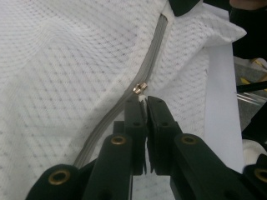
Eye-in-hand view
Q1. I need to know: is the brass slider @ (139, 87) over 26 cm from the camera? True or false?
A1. false

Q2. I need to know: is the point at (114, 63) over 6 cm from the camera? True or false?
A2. true

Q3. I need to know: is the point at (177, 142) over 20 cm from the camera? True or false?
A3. false

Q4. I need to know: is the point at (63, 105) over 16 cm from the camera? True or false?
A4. false

